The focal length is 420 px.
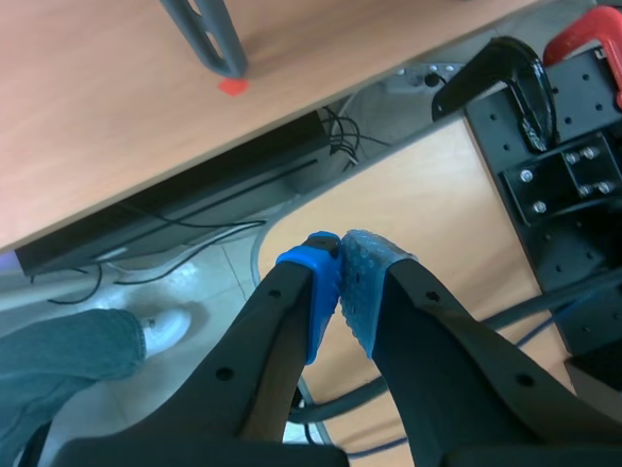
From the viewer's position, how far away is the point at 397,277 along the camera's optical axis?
0.323ft

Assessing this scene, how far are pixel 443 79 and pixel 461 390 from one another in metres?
1.119

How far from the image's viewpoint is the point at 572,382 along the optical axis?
1.255ft

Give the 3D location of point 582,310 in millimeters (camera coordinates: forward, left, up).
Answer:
(381, -247, -70)

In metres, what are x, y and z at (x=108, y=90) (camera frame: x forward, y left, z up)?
(0.409, 0.200, 0.141)

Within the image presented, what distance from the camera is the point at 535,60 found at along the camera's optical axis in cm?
34.7

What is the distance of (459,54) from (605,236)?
842 mm

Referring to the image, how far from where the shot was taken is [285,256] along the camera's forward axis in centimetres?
10.9

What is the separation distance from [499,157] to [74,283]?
0.944 meters

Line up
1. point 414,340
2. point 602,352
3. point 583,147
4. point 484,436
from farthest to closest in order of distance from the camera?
point 602,352
point 583,147
point 414,340
point 484,436

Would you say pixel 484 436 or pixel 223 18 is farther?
pixel 223 18

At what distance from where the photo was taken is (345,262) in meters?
0.129

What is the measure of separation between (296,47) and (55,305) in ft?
3.272

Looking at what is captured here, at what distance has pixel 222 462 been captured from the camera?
0.143 feet

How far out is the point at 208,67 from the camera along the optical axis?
15.38 inches

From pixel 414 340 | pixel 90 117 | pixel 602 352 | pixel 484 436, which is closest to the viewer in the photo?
pixel 484 436

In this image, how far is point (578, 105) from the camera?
0.378 m

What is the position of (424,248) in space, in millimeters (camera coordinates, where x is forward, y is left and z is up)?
(390, -105, -14)

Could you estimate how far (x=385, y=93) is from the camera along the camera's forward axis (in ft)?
3.665

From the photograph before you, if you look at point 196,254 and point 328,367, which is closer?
point 328,367

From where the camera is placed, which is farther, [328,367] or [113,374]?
[113,374]

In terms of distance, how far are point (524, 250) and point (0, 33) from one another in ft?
1.813

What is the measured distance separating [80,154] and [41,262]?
25.4 centimetres
